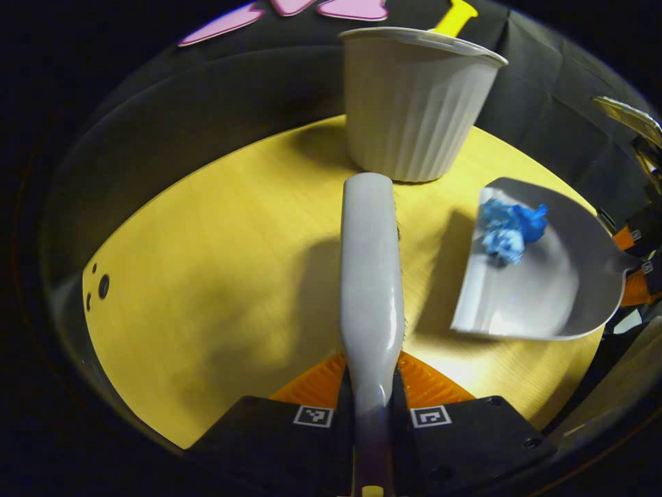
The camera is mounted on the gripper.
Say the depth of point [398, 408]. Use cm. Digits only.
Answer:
6.2
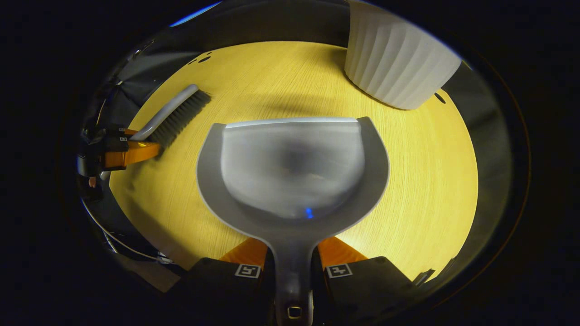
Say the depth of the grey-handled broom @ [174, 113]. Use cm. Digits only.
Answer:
17.6
